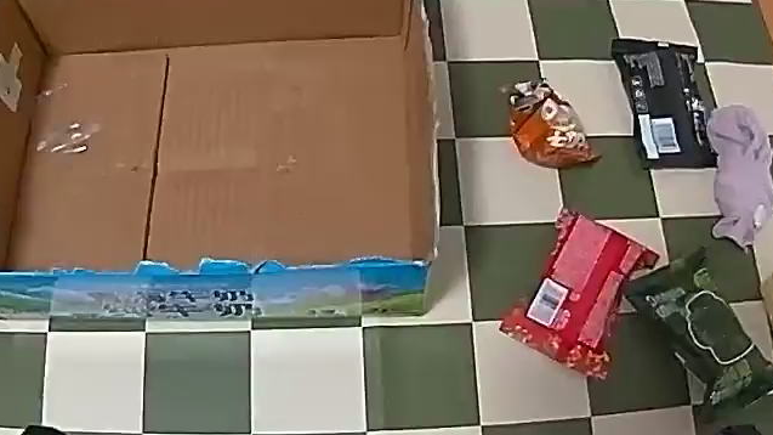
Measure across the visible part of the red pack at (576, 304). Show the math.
Real size: about 10.4 cm
Endpoints: (548, 357), (616, 229)
Size in the image = sqrt((616 - 548)^2 + (357 - 229)^2) = 145 px
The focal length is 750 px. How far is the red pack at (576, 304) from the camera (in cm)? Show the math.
Distance from the camera = focal length * real size / size in the image = 750 * 10.4 / 145 = 53.8 cm
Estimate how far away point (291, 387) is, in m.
0.499
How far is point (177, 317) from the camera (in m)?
0.502
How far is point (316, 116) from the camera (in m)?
0.575
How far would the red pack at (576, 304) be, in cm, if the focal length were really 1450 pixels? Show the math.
Distance from the camera = focal length * real size / size in the image = 1450 * 10.4 / 145 = 104.0 cm
